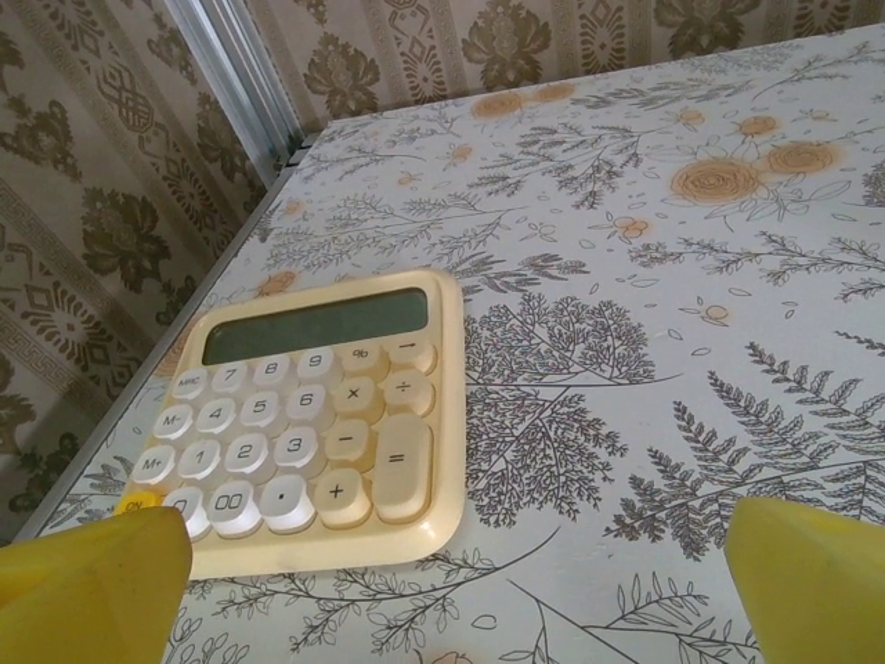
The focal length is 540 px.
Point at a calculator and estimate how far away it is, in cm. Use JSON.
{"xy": [306, 448], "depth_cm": 17.9}
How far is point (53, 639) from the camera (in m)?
0.07
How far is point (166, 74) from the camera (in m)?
0.39
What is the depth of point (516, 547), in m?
0.17
